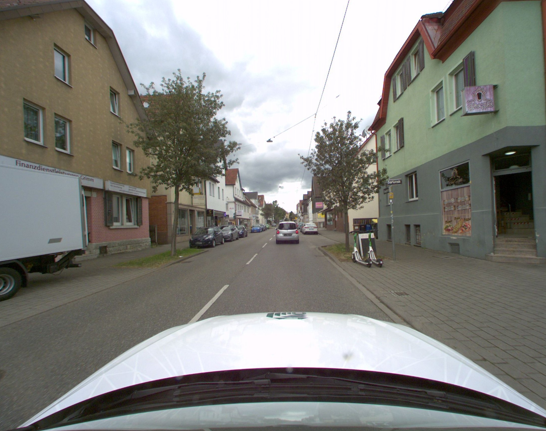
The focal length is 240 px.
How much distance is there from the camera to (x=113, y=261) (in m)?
11.2

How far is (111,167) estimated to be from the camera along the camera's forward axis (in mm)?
13444

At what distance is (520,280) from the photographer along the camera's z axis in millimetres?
5269

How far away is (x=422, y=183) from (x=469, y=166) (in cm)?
309

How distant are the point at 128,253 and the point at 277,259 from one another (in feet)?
31.3

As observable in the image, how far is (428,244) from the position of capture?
423 inches

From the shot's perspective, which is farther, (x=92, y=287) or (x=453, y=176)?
(x=453, y=176)

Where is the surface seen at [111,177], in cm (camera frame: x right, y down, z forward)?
(-859, -201, 1342)

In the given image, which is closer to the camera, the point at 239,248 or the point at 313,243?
the point at 239,248

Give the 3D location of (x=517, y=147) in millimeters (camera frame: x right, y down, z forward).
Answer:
(7338, -2016, 7019)

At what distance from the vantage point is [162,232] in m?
19.6

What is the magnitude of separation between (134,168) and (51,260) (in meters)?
9.42

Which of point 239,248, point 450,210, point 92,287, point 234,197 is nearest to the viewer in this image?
point 92,287

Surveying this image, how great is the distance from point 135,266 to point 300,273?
6610 millimetres

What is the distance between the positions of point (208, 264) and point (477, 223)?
9657 millimetres

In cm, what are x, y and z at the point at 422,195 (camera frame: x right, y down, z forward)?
(717, -92, 1135)

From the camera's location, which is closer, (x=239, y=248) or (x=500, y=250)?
(x=500, y=250)

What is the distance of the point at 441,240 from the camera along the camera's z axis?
980cm

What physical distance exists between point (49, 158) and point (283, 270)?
33.7 feet

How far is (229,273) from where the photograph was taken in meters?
7.59

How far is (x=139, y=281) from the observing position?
23.9 feet

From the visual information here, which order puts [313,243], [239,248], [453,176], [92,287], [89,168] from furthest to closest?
[313,243] > [239,248] > [89,168] > [453,176] > [92,287]

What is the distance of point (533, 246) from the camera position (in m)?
7.02
